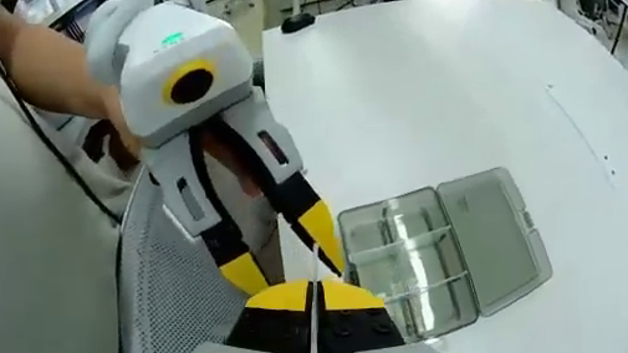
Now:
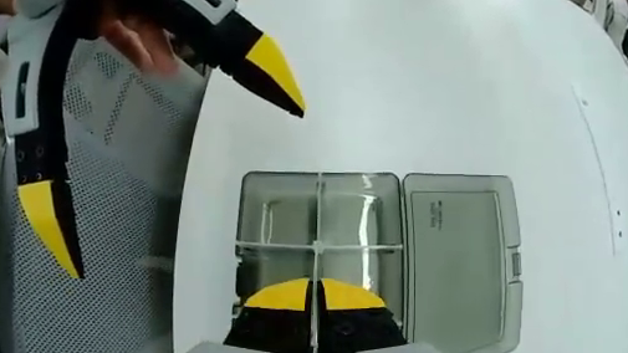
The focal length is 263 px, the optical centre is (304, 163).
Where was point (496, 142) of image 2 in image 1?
[490, 145]
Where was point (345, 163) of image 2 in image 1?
[393, 189]
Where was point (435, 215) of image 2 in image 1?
[463, 205]
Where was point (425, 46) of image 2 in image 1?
[421, 93]
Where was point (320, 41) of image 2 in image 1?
[346, 110]
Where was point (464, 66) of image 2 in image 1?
[453, 98]
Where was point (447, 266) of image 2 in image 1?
[482, 235]
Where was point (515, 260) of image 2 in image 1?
[526, 217]
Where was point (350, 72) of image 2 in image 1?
[376, 129]
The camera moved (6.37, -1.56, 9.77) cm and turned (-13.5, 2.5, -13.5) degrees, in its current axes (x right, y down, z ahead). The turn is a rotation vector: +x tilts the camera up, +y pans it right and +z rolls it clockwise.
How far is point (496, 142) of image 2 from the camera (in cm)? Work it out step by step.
Same point in image 1: (490, 145)
Lens distortion: too large to triangulate
Depth ≈ 23.4 cm
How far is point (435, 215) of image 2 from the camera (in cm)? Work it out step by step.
Same point in image 1: (463, 205)
Lens distortion: too large to triangulate
Depth ≈ 19.0 cm
